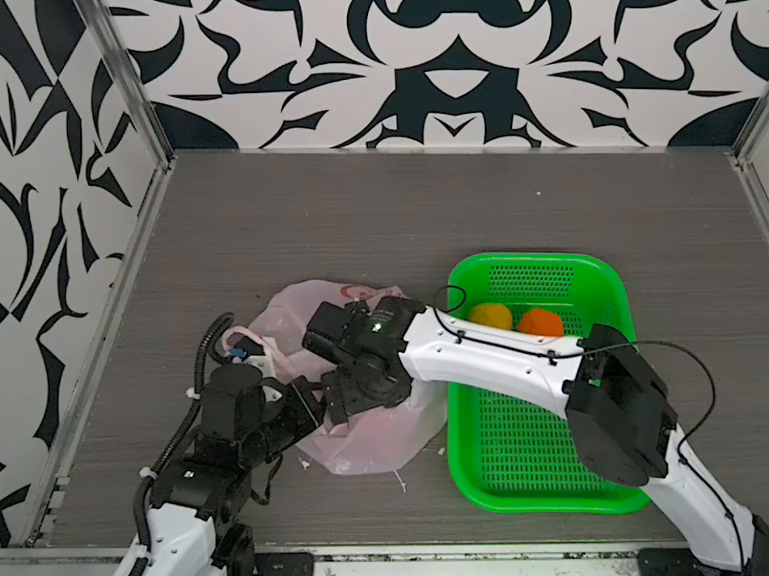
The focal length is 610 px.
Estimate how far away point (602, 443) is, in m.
0.523
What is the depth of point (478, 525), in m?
0.802
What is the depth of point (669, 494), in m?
0.583
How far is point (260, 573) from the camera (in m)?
0.757
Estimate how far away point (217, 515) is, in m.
0.593
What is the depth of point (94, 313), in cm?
103.6
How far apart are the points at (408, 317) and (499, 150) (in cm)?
70.8
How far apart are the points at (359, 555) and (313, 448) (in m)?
0.145
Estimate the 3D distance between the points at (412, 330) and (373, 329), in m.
0.045
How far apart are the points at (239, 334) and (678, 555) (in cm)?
62.2
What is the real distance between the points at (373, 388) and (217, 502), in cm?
20.8
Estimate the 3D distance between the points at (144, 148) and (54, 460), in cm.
60.7
